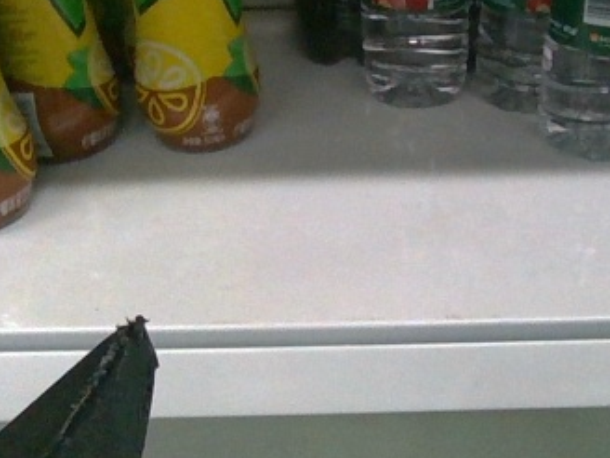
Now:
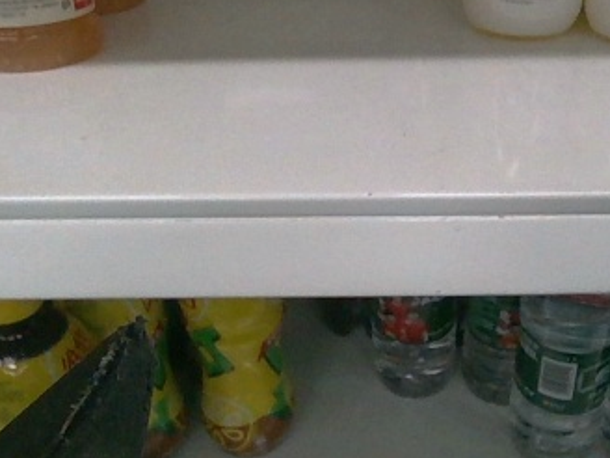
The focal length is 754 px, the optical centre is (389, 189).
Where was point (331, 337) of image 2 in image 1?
[308, 69]
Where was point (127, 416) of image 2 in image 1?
on the gripper
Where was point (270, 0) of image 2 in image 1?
out of view
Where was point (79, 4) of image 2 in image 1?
out of view
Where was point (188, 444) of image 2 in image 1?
[121, 141]
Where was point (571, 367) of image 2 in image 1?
out of view
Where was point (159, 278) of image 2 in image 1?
out of view
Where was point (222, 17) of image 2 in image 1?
out of view
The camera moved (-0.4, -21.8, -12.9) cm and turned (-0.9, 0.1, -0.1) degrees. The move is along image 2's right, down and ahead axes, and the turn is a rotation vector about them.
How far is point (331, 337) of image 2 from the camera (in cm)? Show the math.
Match in image 1: (308, 69)
Lens distortion: small
Without the rotation = (308, 69) rotated by (0.9, -0.1, 0.1) degrees = (307, 57)
Shift in y = 57 - 337 = -280 px
Pixels from centre = 57 - 189 = -132 px
Depth = (focal length * move down - pixels from centre * move ahead) / shift = (754 * (-21.8) - (-132) * (-12.9)) / (-280) = (-16437.2 - 1702.8) / (-280) = -18140 / (-280) = 64.8 cm
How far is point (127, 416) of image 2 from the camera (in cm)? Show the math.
Match in image 1: it moves with the camera, so can't triangulate
Depth by eye: about 9.1 cm
